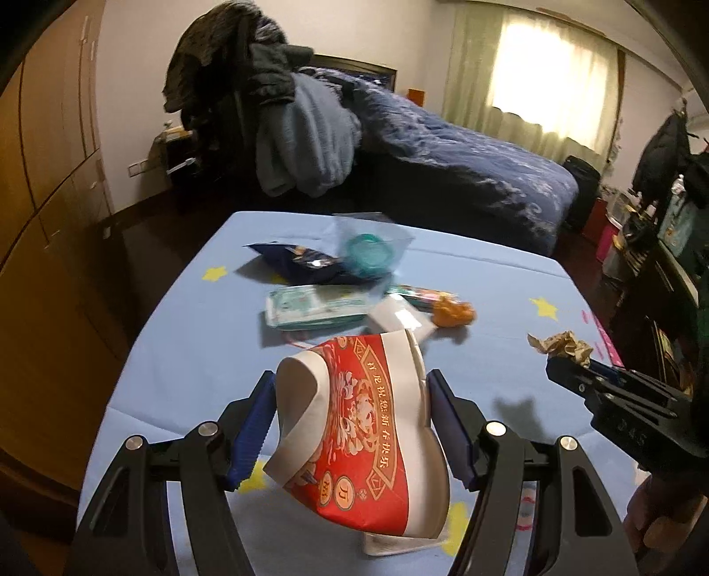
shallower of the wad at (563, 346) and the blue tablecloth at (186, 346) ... The wad.
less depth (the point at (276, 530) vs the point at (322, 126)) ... The point at (276, 530).
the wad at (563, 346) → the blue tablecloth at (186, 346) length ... 0.299 m.
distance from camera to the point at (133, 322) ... 0.811 m.
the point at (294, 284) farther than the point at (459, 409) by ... 0.186 m.
